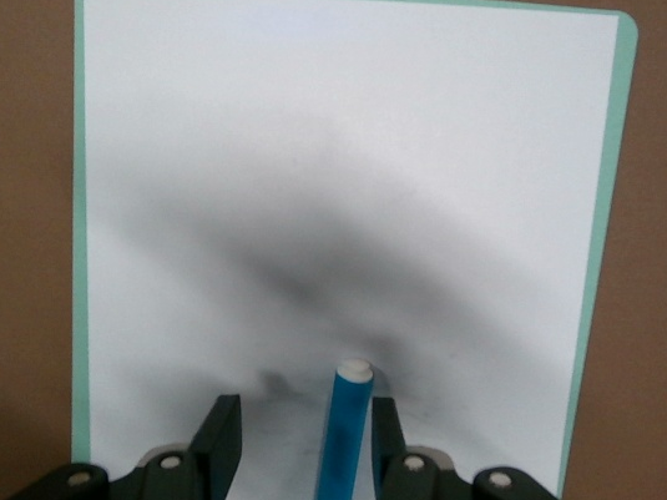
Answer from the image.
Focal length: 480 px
1. Which sits further from the lens, the spot at (33,493) or the spot at (656,34)? Answer in JSON.
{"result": "spot at (656,34)"}
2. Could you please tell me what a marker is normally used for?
A marker is normally used for writing or drawing.
3. Less than 26 centimetres from the camera: is that where the marker at (340,454) is? Answer in JSON.
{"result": true}
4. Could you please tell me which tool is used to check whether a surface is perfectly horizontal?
A spirit level.
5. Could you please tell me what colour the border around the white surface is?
The border around the white surface is a light teal green.
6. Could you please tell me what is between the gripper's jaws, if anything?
A blue cylindrical object with a white end, which looks like a marker, is between the gripper's jaws.
